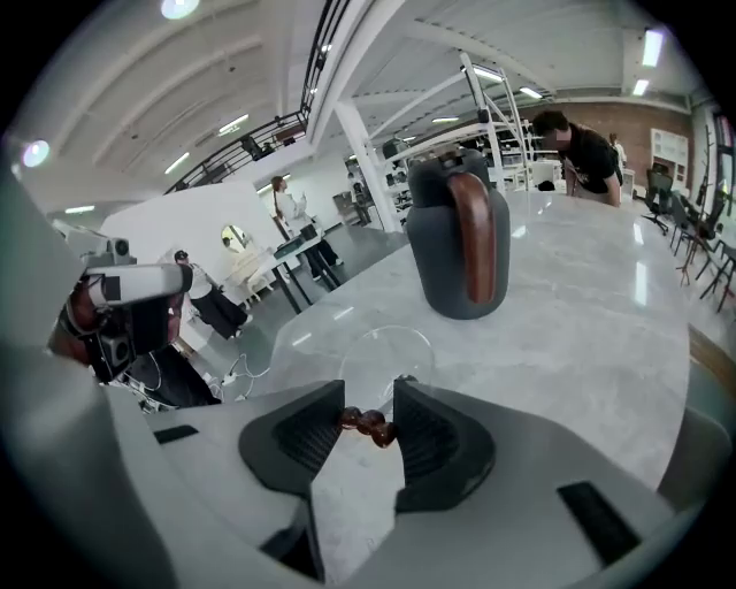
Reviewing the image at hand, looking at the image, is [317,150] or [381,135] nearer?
[381,135]

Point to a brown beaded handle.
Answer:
(368, 423)

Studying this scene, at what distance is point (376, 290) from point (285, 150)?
506.0 cm

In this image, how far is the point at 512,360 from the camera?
166mm

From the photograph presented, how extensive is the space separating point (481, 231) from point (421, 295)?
8.78 inches

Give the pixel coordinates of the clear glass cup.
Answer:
[385, 351]

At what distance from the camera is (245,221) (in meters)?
2.79

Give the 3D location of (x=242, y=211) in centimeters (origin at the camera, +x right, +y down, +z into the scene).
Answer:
(-244.2, -164.6, 270.7)

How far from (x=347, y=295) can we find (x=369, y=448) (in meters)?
0.34

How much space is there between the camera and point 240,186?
8.479ft

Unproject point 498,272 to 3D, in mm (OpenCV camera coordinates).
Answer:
(155, -29, 178)

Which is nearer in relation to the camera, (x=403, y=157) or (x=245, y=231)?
(x=403, y=157)

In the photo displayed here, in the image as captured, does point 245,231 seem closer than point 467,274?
No

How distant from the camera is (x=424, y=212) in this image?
17.6 centimetres

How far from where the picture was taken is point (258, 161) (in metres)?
3.14

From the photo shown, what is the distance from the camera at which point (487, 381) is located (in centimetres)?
16.4

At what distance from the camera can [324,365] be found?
0.29 m

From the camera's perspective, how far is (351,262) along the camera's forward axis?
9.195 ft

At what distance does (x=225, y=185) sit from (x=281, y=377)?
398.4 centimetres
